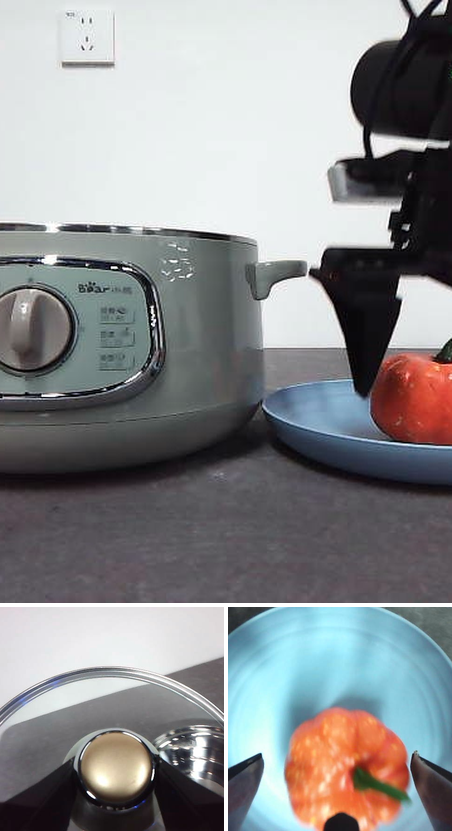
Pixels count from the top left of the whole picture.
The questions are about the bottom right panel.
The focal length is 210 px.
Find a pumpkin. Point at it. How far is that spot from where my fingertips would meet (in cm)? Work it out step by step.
Where the fingertips would meet: at (337, 758), depth ≈ 13.4 cm
Pumpkin: at (345, 765), depth ≈ 11.3 cm
Forward = object depth - fingertip depth = 11.3 - 13.4 = -2.1 cm
Right of the fingertips ≈ 0.4 cm
Down from the fingertips ≈ 0.0 cm
Distance = √(forward² + right² + down²) = √((-2.1)² + 0.4² + 0.0²) = 2.1 cm
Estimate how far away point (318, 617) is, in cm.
14.7
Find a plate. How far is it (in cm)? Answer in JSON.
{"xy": [324, 663], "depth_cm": 16.5}
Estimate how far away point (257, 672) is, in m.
0.160
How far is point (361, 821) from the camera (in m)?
0.117
